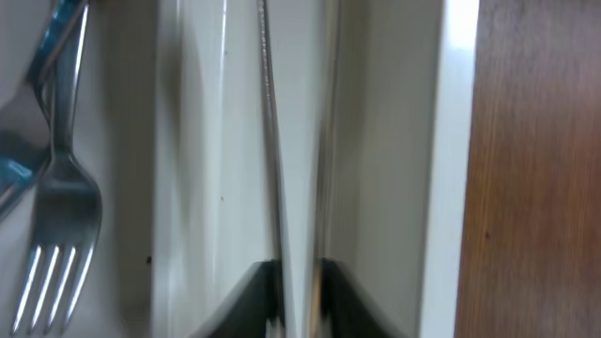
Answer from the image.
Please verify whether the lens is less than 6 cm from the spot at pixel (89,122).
Nope.
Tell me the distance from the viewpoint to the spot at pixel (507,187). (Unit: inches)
The depth is 7.2 in.
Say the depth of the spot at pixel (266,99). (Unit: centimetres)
The depth is 15.1 cm.
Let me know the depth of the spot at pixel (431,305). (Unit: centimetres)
Roughly 12.0 cm from the viewpoint.
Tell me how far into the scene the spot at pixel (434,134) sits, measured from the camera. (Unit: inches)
I'd say 4.6 in.
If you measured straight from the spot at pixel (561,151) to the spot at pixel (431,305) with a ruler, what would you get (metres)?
Somewhere around 0.147 m.
